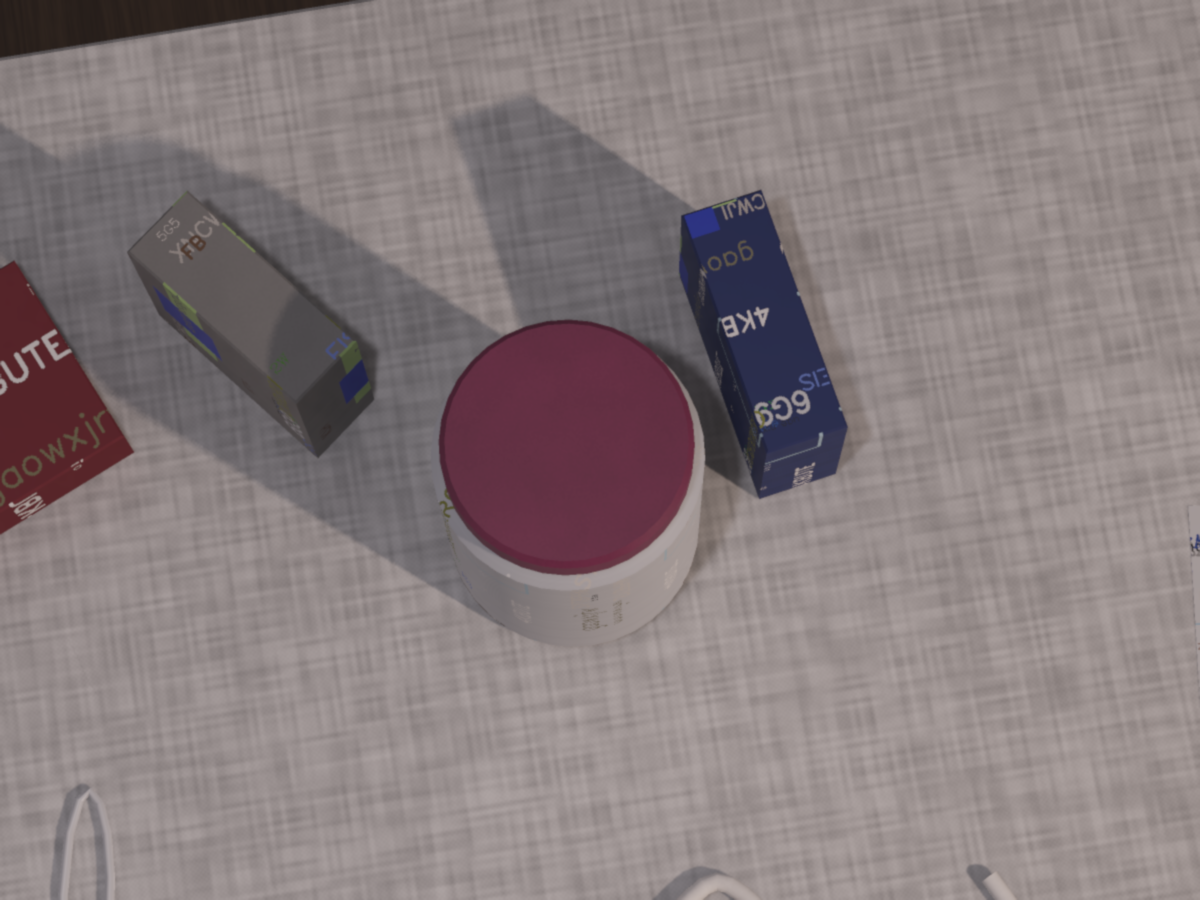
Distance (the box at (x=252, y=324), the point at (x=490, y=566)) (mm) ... 125
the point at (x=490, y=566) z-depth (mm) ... 1065
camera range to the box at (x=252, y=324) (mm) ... 1115
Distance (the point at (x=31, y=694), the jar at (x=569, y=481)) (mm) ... 236
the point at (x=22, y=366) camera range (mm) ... 1169
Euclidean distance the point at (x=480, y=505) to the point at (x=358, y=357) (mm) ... 105
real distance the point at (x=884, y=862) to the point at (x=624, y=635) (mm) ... 120
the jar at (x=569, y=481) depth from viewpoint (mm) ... 1051
